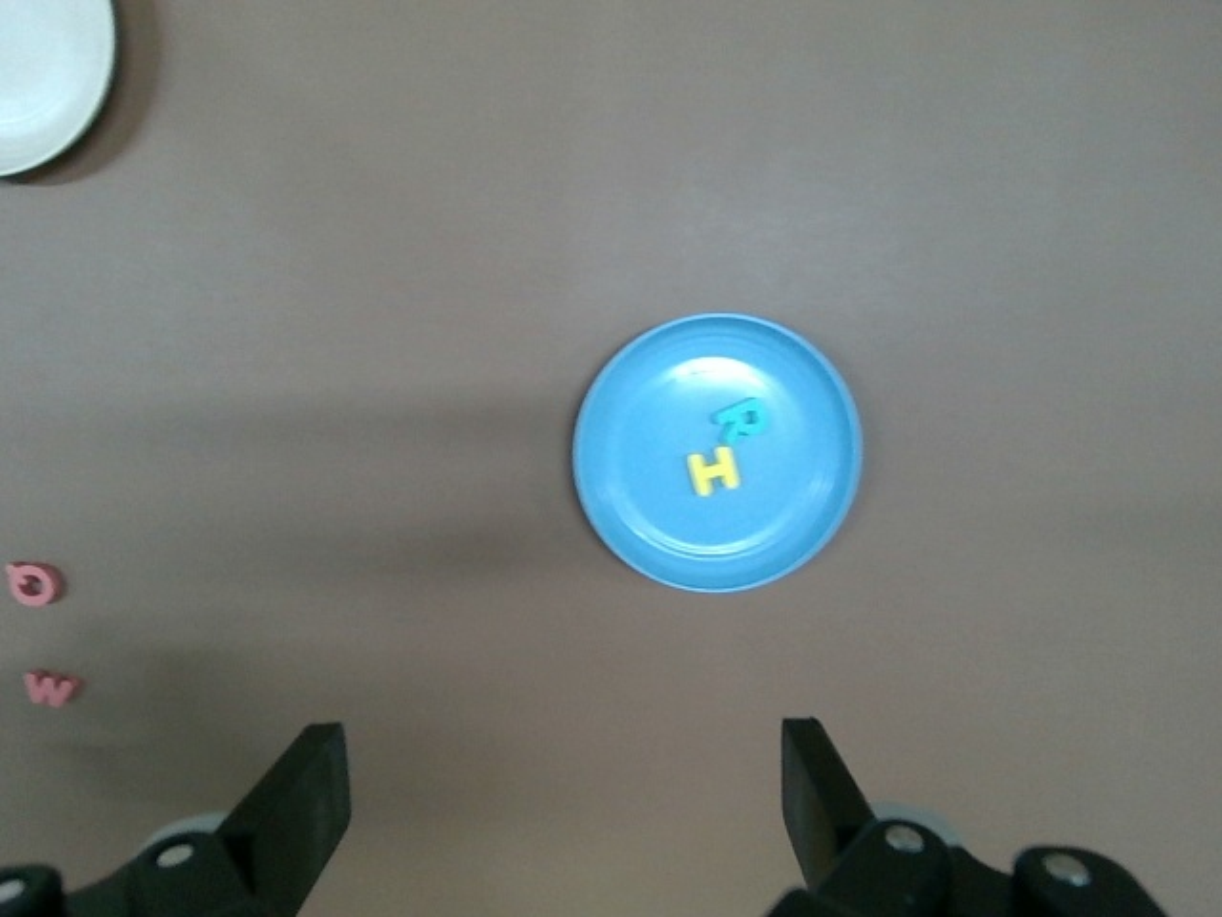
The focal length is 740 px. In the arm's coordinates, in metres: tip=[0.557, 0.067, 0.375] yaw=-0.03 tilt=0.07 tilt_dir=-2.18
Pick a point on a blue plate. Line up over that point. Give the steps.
Blue plate: at (621, 488)
Spot straight below the gripper: (614, 456)
Error right in the picture: about 0.005 m
Error up in the picture: about -0.024 m
Picture right, in the arm's axes = (cos(yaw), sin(yaw)) = (cos(-0.03), sin(-0.03)) = (1.000, -0.030)
Picture up, in the arm's axes = (-sin(yaw), cos(yaw)) = (0.030, 1.000)
Move = error right * picture right + error up * picture up = 0.005 * (1.000, -0.030) + (-0.024) * (0.030, 1.000) = (0.004, -0.024) m
Goal = tip + move = (0.557, 0.067) + (0.004, -0.024) = (0.561, 0.043) m
Length of the move = sqrt(0.004^2 + (-0.024)^2) = 0.024 m
Lined up already (within 0.02 m)? 0.024 >= 0.02, so no
